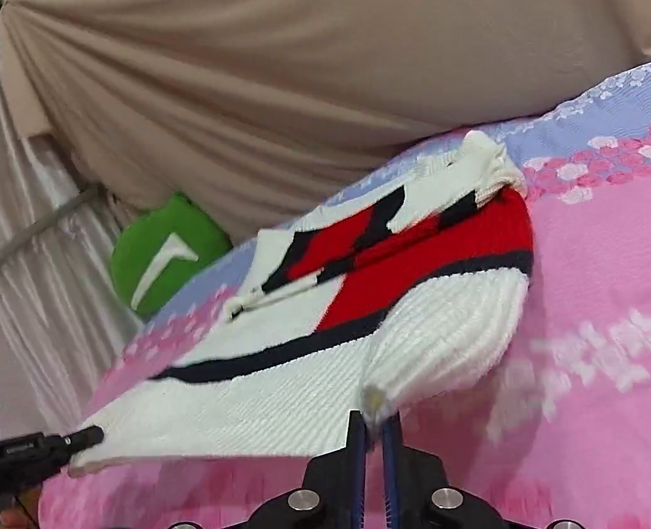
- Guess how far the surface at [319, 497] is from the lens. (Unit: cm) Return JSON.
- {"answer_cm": 7.0}
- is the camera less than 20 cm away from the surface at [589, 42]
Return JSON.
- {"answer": false}
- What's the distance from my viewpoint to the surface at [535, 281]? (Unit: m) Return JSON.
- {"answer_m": 0.267}
